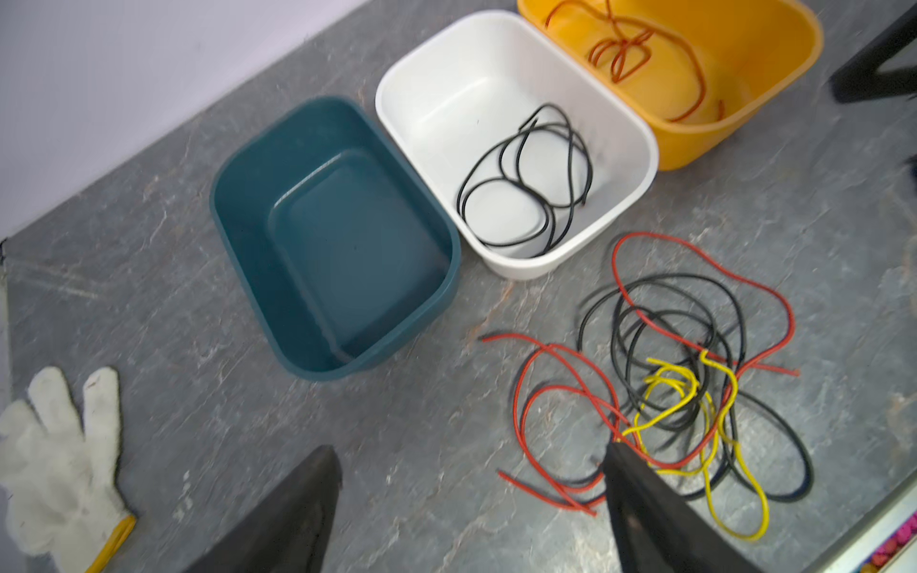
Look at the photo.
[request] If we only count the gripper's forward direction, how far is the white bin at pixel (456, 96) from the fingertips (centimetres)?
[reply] around 35.4 centimetres
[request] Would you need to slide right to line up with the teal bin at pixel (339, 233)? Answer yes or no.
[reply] no
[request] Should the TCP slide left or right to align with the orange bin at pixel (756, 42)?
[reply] right
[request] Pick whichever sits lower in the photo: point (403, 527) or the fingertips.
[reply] point (403, 527)
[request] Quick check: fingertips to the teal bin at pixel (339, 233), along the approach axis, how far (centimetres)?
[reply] around 26.5 centimetres
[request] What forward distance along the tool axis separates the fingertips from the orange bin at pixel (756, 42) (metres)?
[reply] around 0.292 metres
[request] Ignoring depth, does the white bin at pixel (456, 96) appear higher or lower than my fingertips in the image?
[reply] higher
